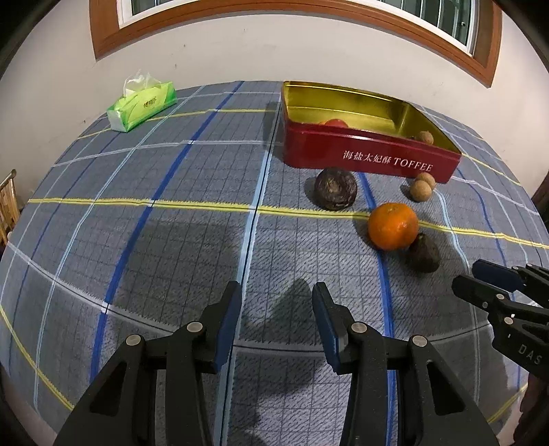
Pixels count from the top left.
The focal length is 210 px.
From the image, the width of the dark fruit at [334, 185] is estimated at 37 millimeters.
